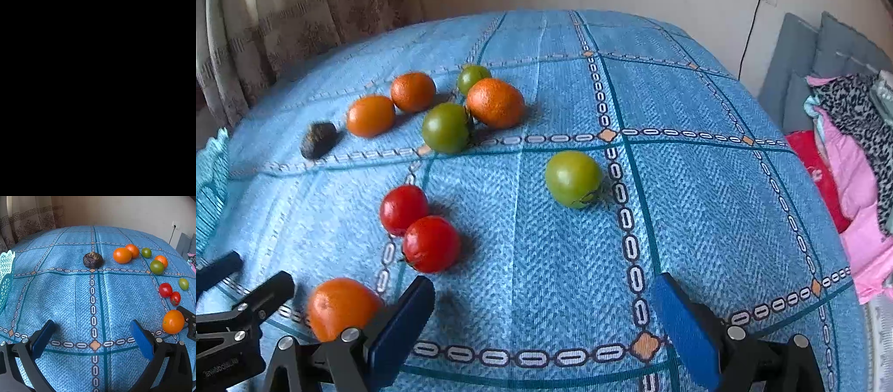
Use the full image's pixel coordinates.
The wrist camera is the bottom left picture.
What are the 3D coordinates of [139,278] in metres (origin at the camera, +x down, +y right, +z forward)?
(-0.031, 0.082, 0.167)

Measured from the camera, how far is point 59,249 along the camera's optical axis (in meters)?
0.21

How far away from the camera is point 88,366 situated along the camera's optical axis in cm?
8.0

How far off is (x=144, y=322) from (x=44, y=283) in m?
0.17

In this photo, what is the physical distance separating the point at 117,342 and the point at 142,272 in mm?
151

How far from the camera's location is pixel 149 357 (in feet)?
0.18

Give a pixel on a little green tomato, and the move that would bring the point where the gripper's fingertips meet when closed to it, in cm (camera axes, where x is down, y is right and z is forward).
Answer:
(146,252), offset (-14.5, 14.0, 7.6)

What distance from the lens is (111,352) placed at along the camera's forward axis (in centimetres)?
9.2

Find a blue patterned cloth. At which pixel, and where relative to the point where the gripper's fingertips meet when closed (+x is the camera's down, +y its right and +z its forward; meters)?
(65,294), offset (-0.036, -0.040, 0.005)

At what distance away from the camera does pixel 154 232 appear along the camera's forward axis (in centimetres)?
86.9

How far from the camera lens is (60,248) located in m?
0.21

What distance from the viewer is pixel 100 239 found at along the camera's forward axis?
0.26m

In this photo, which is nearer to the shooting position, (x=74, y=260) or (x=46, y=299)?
(x=46, y=299)

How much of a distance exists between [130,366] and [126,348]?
0.079ft

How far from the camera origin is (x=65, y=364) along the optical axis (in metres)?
0.08

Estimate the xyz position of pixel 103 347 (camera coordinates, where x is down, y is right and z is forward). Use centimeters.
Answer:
(6.2, 0.7, 9.5)

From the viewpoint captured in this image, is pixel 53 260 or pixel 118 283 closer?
pixel 118 283

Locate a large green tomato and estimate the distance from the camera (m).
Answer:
[156,267], 0.164 m

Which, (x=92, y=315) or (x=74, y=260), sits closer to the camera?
(x=92, y=315)

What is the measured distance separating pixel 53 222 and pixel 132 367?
0.90 metres
